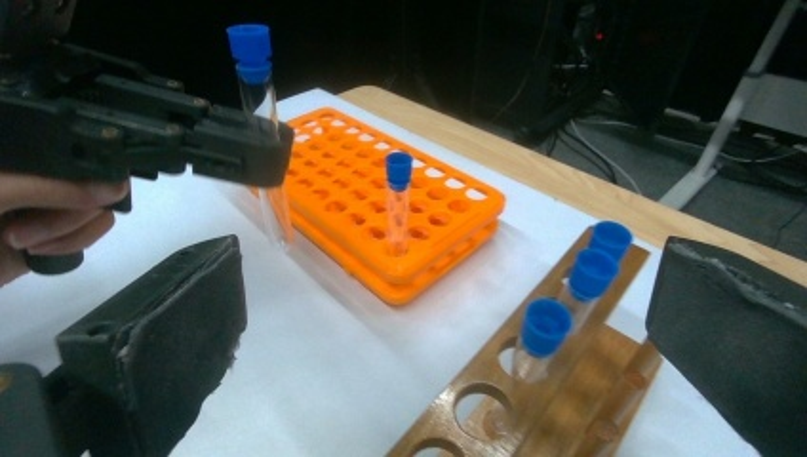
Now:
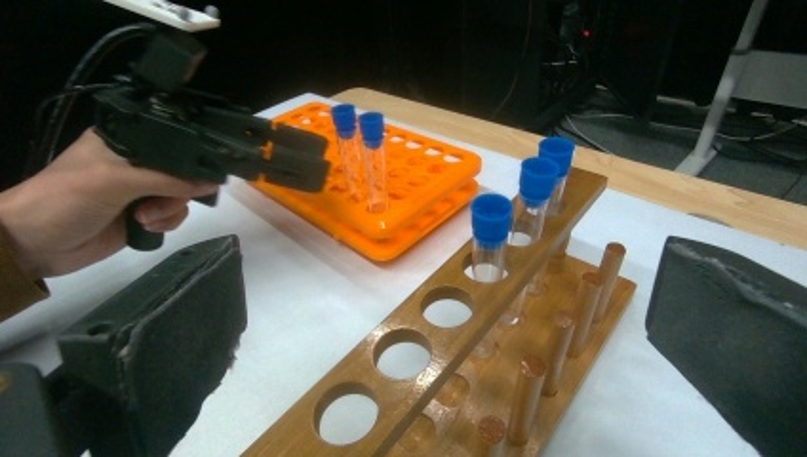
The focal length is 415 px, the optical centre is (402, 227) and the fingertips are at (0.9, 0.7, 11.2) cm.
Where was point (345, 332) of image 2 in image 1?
[350, 375]
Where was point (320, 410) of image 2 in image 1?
out of view
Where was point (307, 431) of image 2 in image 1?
out of view
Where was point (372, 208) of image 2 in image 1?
[391, 248]
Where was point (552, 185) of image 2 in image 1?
[606, 285]
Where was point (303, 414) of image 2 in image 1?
out of view
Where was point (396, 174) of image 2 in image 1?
[417, 208]
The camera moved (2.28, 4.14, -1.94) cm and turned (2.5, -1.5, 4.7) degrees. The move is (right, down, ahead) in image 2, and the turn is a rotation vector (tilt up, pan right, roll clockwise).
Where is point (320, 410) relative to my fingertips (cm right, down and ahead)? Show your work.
Match in image 1: out of view, so can't triangulate
Depth by eye ≈ 14.9 cm
Right of the camera = (x − centre x) × depth / focal length = (320 − 402) × 14.9 / 415 = -2.9 cm
Down from the camera = (y − centre y) × depth / focal length = (410 − 227) × 14.9 / 415 = 6.6 cm
From the fingertips = (right, down, depth) − fingertips = (-2.9, 6.6, 14.9) − (0.9, 0.7, 11.2) = (-3.8, 5.9, 3.7) cm
Between the fingers? no
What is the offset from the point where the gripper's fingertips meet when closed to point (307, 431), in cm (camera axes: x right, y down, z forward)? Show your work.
Match in image 1: out of view, so can't triangulate
Depth by eye ≈ 13.9 cm
Right of the camera = (x − centre x) × depth / focal length = (307 − 402) × 13.9 / 415 = -3.2 cm
Down from the camera = (y − centre y) × depth / focal length = (431 − 227) × 13.9 / 415 = 6.8 cm
From the fingertips = (right, down, depth) − fingertips = (-3.2, 6.8, 13.9) − (0.9, 0.7, 11.2) = (-4.1, 6.1, 2.7) cm
Between the fingers? no
